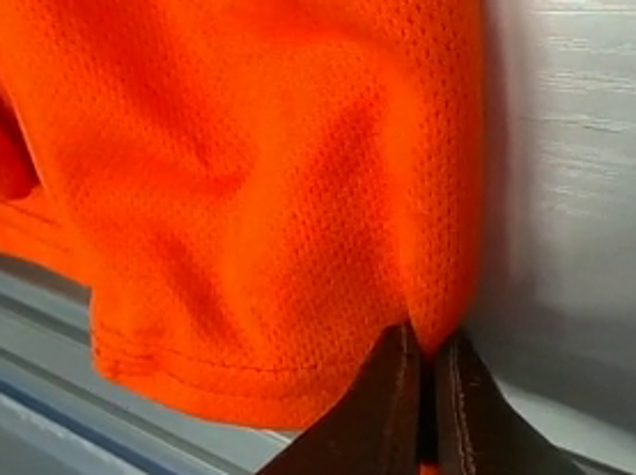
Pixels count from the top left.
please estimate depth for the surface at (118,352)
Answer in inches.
About 7.2 inches
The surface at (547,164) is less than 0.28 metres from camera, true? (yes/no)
Yes
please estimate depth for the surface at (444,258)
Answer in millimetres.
About 124 millimetres
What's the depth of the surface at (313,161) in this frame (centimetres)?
About 12.8 centimetres
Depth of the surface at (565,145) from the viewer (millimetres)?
About 111 millimetres
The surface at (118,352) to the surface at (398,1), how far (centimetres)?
About 10.6 centimetres
